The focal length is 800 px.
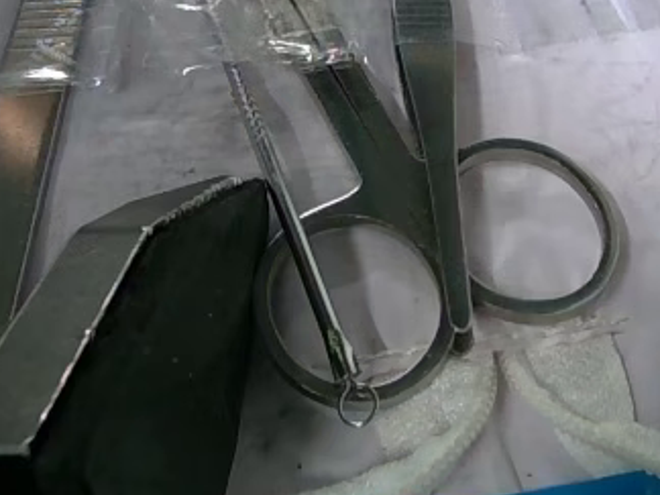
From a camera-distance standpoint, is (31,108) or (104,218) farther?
(31,108)

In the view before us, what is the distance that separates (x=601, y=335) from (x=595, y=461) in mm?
15

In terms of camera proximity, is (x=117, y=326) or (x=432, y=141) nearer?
(x=117, y=326)

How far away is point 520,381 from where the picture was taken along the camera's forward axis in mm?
89

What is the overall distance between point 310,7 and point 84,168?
4.0 centimetres

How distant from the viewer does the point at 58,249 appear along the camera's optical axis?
0.338ft

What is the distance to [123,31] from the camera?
0.395 ft

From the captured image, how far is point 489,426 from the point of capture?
0.286 ft

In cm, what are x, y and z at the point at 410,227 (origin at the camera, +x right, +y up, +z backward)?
(1.0, 0.3, -10.0)

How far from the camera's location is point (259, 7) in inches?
4.78

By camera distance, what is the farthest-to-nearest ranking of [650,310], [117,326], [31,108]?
[31,108], [650,310], [117,326]

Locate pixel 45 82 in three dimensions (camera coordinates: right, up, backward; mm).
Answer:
(-39, 23, -115)

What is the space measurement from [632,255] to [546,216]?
0.012m

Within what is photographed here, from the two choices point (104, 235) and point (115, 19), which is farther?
point (115, 19)

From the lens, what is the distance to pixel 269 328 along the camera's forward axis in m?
0.096

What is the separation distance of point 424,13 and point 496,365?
2.19 inches

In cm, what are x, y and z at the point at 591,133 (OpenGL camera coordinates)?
(3.6, 1.6, -10.7)

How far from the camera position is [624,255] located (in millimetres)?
97

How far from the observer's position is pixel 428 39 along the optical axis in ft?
0.375

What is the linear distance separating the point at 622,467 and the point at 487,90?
2.20 inches

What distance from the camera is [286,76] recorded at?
0.115 m

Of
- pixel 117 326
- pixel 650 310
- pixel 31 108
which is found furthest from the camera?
pixel 31 108
